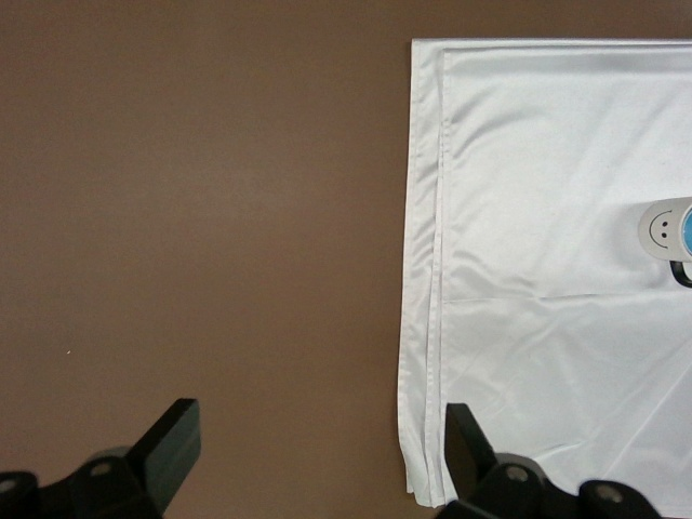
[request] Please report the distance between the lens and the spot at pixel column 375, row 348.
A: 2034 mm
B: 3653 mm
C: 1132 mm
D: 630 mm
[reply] D: 630 mm
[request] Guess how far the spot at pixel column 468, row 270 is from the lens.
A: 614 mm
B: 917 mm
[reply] A: 614 mm
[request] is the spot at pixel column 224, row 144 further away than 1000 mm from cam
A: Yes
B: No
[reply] B: No
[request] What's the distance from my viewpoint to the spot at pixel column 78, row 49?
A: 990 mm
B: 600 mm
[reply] B: 600 mm
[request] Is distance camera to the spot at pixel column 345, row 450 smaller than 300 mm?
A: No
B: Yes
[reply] A: No
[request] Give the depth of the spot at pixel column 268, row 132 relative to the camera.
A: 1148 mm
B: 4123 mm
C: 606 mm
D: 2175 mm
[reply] C: 606 mm
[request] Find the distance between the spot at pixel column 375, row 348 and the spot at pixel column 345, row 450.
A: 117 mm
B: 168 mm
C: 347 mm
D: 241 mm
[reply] B: 168 mm
